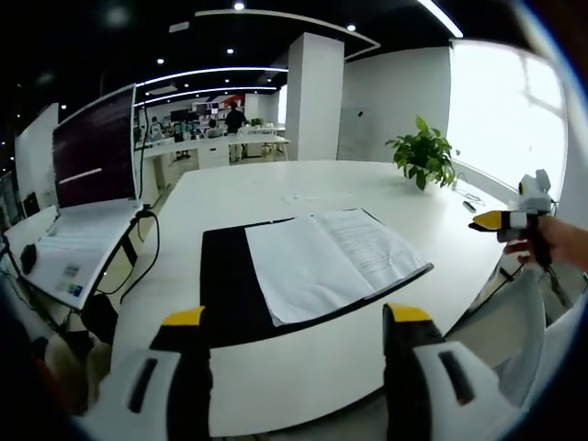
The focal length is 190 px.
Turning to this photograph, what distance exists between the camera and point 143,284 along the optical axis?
289 mm

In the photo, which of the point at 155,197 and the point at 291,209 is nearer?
the point at 291,209

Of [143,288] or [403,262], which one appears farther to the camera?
[403,262]

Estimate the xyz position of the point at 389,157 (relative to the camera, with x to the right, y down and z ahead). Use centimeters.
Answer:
(151.3, -102.1, 277.8)

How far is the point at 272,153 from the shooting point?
475.3 centimetres

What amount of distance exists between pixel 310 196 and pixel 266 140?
6.969ft

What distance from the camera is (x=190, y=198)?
0.657 meters

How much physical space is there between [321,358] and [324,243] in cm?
25.8

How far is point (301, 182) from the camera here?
83.6 centimetres

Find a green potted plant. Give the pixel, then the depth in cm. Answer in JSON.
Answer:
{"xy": [424, 159], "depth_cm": 76.0}

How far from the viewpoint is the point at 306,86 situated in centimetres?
240.8

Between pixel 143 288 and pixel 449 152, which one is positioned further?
pixel 449 152

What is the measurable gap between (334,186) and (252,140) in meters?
2.067

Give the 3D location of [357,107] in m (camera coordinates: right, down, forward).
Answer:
(1.190, -2.187, 3.141)

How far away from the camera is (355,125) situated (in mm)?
3282

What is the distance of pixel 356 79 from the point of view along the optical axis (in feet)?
9.901

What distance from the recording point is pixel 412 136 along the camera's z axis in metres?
0.809

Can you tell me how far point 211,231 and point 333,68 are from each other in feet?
10.520
